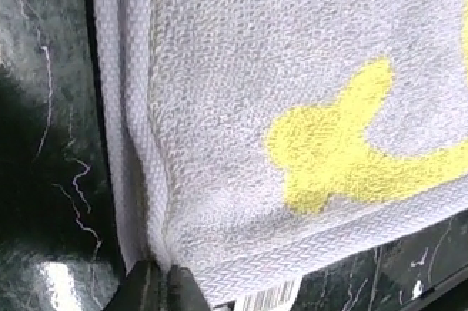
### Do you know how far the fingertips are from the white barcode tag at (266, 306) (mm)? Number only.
62

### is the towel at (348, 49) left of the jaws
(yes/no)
no

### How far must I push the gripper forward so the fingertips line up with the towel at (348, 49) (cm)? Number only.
5

